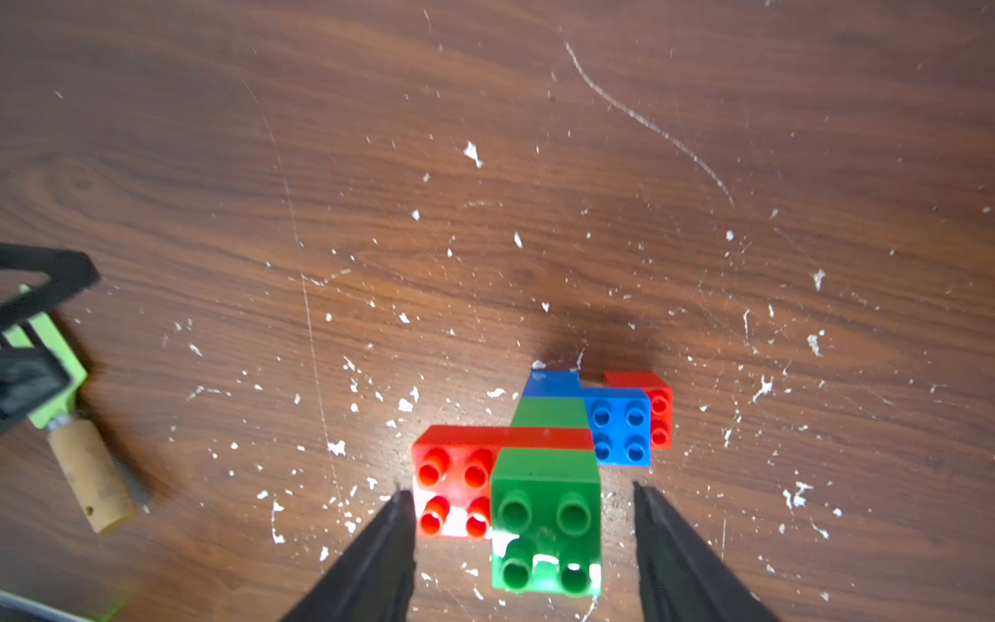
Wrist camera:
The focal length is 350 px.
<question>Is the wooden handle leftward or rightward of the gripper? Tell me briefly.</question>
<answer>Should be left.</answer>
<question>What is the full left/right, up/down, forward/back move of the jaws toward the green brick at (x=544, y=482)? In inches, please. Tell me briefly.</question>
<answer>Estimate: 0.3 inches right, 0.3 inches up and 0.1 inches forward.</answer>
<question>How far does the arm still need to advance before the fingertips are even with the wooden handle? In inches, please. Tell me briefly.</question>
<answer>Close to 3.9 inches.</answer>
